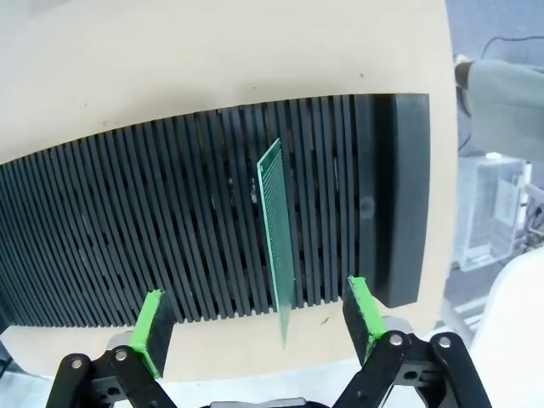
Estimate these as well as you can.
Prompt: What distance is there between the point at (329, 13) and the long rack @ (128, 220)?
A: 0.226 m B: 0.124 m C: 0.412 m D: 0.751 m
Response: A

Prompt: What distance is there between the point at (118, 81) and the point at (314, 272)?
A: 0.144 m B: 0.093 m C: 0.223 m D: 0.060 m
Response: C

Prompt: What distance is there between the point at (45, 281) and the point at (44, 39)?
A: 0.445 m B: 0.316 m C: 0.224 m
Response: C

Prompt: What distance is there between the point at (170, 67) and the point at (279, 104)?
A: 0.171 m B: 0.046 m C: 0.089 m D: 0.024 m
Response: C

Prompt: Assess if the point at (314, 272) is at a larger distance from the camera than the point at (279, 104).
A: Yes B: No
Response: A

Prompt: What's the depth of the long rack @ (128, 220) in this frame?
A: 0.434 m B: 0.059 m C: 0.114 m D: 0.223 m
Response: D

